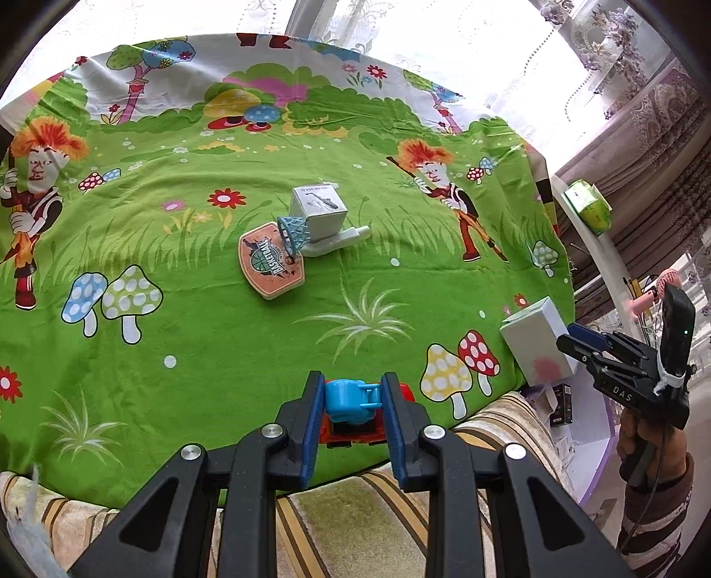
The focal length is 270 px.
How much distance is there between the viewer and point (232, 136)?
11.89 inches

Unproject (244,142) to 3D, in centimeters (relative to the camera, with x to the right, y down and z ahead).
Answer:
(-14.5, -22.5, 30.4)

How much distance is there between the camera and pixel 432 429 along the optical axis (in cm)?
7.8

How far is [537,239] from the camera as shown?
15.73 inches

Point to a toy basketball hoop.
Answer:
(271, 262)

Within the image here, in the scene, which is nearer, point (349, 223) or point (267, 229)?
point (267, 229)

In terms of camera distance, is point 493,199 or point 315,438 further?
point 493,199

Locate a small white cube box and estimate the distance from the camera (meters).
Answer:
(318, 211), 0.223 meters

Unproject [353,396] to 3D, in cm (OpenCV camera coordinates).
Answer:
(0.1, 3.6, 10.6)

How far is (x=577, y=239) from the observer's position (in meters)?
0.891

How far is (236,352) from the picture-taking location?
0.188m

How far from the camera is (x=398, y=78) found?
0.419 metres

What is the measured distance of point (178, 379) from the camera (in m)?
0.162

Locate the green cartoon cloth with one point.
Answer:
(221, 320)

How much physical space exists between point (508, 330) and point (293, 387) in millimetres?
242

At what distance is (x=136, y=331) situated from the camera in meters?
0.161

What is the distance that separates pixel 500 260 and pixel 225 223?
0.375 m

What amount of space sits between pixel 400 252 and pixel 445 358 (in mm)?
124

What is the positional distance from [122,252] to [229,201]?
4.82 inches

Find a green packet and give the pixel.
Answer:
(586, 206)
